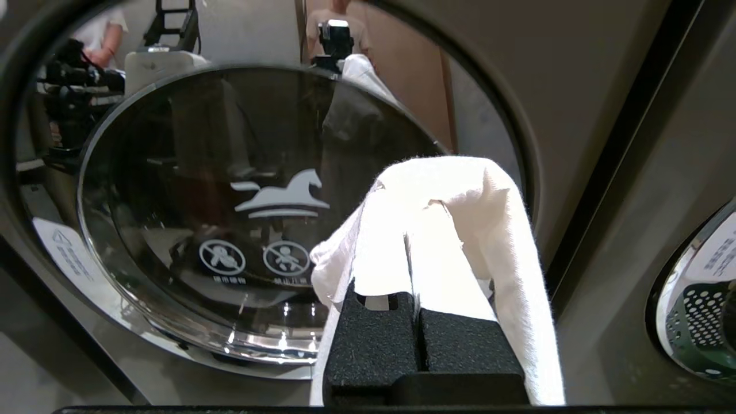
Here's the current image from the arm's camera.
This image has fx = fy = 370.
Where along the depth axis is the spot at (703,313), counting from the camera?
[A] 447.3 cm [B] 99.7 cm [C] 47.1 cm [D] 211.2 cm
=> C
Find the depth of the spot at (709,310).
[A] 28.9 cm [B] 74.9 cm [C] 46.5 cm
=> C
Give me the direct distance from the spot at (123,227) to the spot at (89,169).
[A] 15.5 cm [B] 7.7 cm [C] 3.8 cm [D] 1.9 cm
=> B
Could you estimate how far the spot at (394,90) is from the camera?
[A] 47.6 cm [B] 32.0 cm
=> B
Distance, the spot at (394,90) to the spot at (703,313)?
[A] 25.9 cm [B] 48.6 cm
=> B
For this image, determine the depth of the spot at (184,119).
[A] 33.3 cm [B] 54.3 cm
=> A
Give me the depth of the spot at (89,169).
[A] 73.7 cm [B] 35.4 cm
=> B
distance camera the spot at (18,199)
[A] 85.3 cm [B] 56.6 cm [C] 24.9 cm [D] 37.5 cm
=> D
